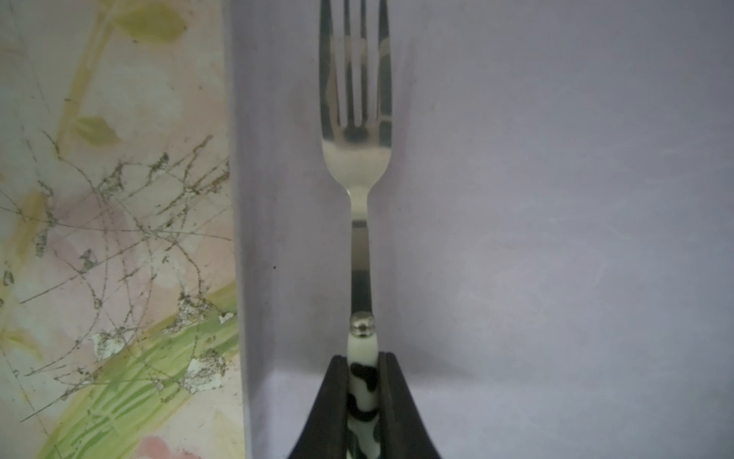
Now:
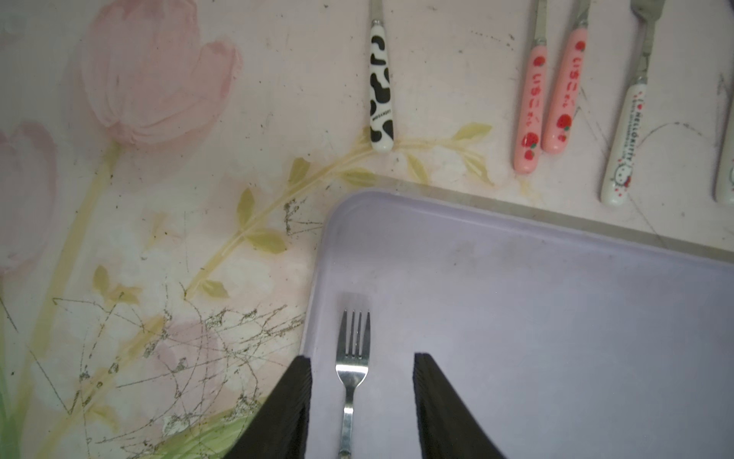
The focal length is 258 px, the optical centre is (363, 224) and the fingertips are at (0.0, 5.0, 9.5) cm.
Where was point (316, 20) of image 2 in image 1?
out of view
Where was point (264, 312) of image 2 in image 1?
[179, 156]
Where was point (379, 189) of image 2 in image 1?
out of view
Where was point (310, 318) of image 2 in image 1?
[240, 144]
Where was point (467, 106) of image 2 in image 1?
out of view
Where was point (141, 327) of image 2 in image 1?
[19, 213]
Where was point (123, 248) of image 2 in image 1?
out of view
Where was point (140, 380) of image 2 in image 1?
[45, 289]
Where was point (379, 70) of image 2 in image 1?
out of view
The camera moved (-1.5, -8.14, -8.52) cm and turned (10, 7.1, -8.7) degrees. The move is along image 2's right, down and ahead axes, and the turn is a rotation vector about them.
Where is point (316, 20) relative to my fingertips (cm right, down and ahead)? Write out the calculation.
Match in image 1: out of view, so can't triangulate
Depth by eye ≈ 18.8 cm
Right of the camera ≈ -3.4 cm
Down from the camera ≈ -13.9 cm
Offset = (right, down, depth) - fingertips = (-3.4, -13.9, 18.8) - (0.0, 5.0, 9.5) = (-3.4, -18.9, 9.3) cm
Between the fingers? no
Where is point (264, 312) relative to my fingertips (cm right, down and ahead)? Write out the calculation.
Match in image 1: (179, 156)
Lens distortion: small
Without the rotation = (179, 156) rotated by (-10, -7.1, 8.7) degrees = (146, 167)
Parallax in y = 167 - 312 = -145 px
Pixels from centre = 167 - 224 = -57 px
Depth = (focal length * move down - pixels from centre * move ahead) / parallax = (258 * (-8.14) - (-57) * (-8.52)) / (-145) = (-2100.12 - 485.64) / (-145) = -2585.76 / (-145) = 17.8 cm
Right of the camera ≈ -6.9 cm
Down from the camera ≈ 5.8 cm
Offset = (right, down, depth) - fingertips = (-6.9, 5.8, 17.8) - (0.0, 5.0, 9.5) = (-6.9, 0.8, 8.3) cm
Between the fingers? no
